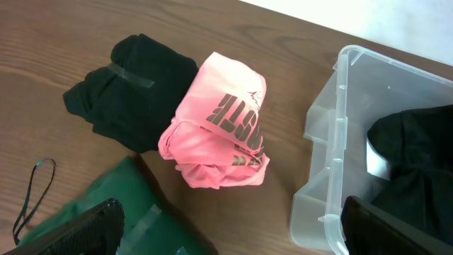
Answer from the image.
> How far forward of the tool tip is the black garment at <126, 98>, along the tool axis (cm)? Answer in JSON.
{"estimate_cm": 22.4}
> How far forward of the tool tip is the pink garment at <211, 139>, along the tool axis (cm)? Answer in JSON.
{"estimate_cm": 20.0}
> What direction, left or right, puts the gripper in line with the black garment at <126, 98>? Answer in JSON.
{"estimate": "left"}
